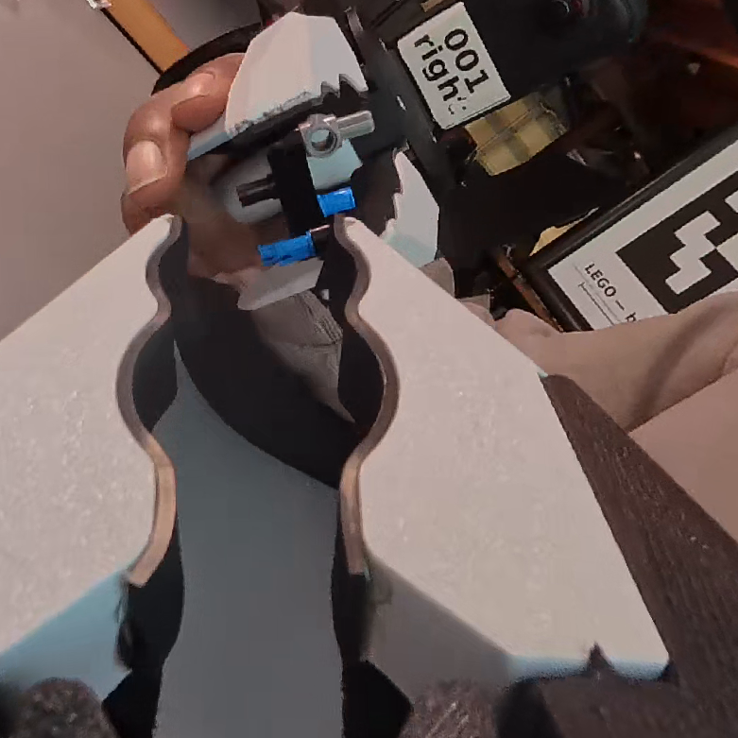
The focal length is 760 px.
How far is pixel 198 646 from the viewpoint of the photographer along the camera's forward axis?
0.782ft

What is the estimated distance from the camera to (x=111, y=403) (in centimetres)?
8.7

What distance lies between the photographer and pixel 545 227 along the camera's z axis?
50.96 inches

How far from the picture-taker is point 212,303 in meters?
0.362

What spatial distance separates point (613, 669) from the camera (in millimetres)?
70
